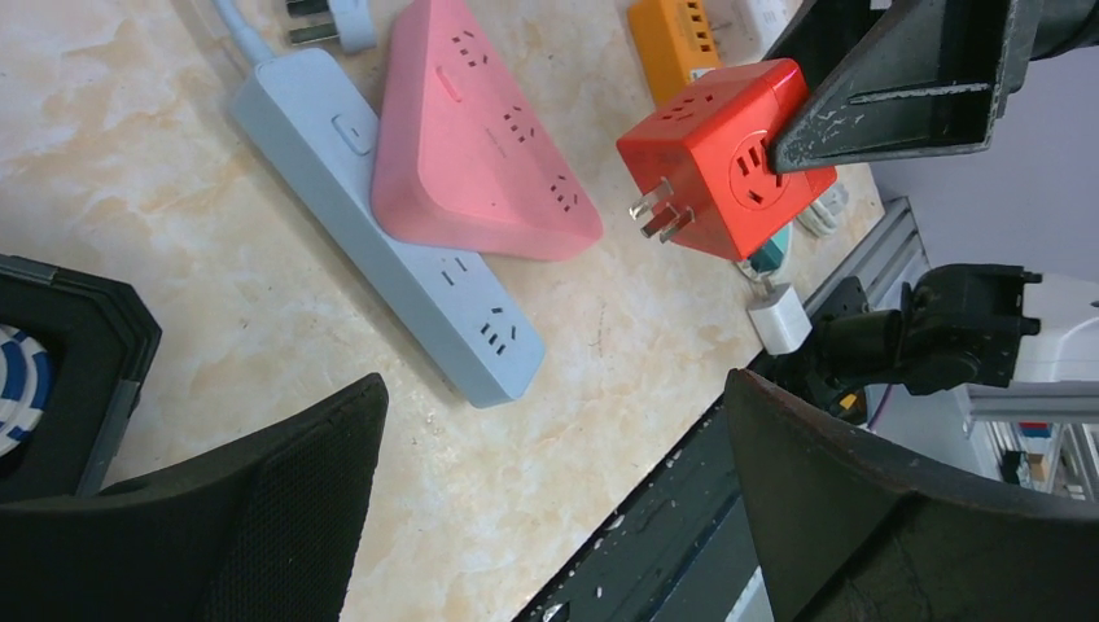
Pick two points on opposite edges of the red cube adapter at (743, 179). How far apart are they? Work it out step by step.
True size ≈ 7.3 cm
Opposite edges: (678, 94), (780, 227)
Size in pixels = √((780 - 678)² + (227 - 94)²) = 168 px
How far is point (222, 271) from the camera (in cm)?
22.4
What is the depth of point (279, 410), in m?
0.231
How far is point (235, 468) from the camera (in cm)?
8.2
